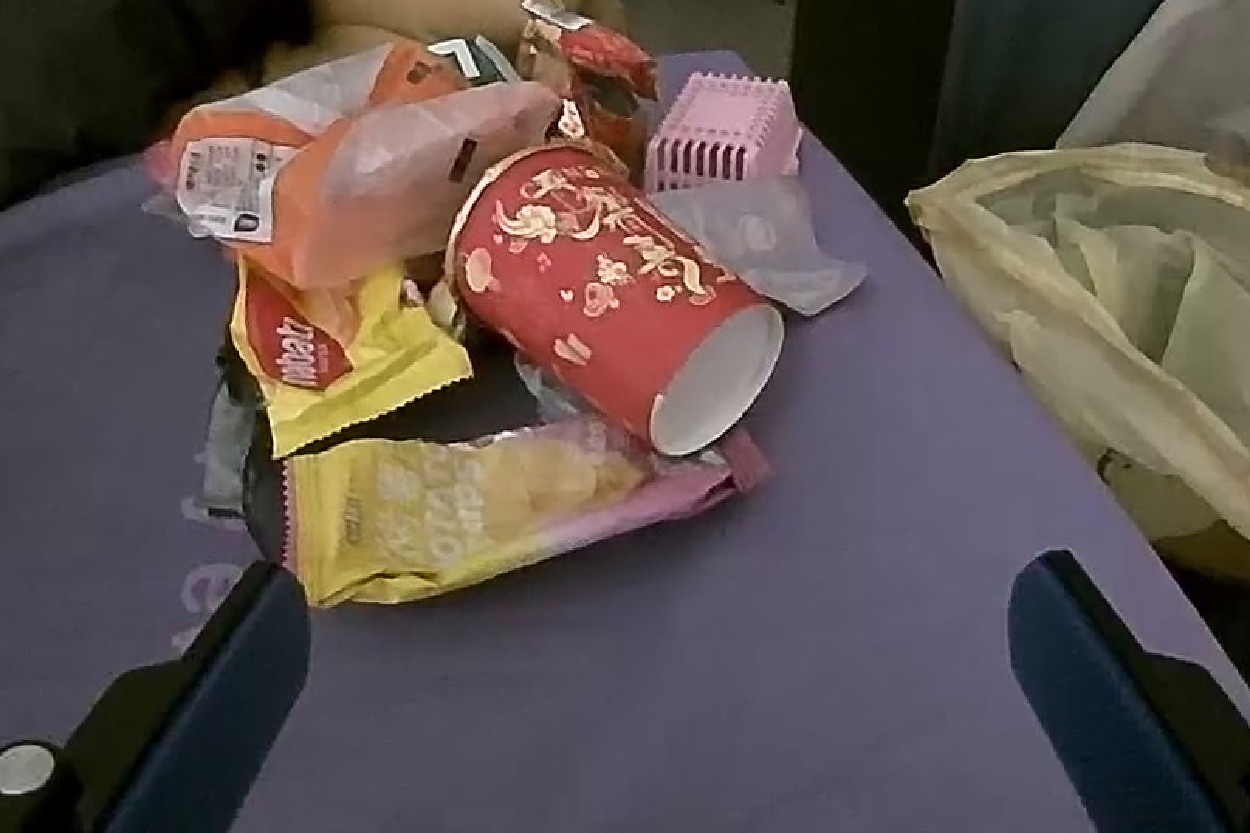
Q: So how long's the red paper cup, in cm? Answer in JSON.
A: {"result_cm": 10.2}
Q: Quick check: width of the red paper cup, in cm? Answer in JSON.
A: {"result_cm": 5.3}
Q: Which has the larger distance to the camera, the red paper cup or the pink slotted basket? Answer in JSON.
A: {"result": "pink slotted basket"}
Q: How far away from the viewer does the yellow snack wrapper at x=333, y=358 sit, in cm? Answer in JSON.
A: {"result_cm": 29.3}
